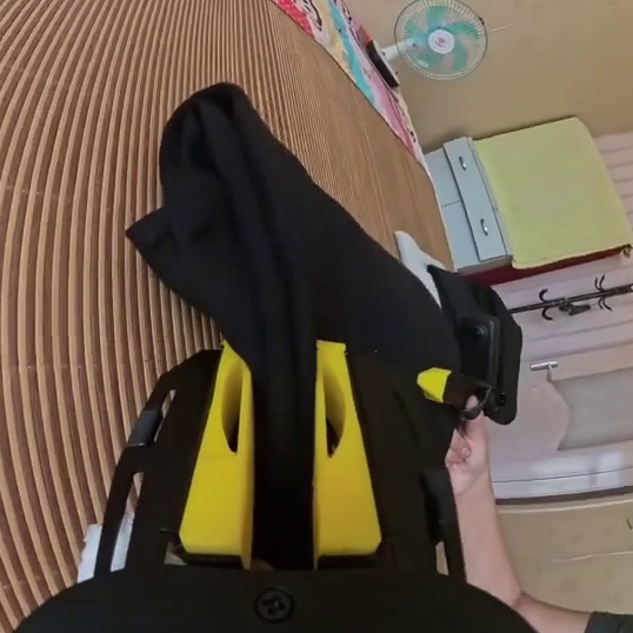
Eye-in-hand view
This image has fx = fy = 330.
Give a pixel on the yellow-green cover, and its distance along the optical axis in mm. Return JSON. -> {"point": [550, 188], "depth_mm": 1924}
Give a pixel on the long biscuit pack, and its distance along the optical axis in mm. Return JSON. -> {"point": null, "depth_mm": null}
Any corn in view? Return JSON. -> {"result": false}
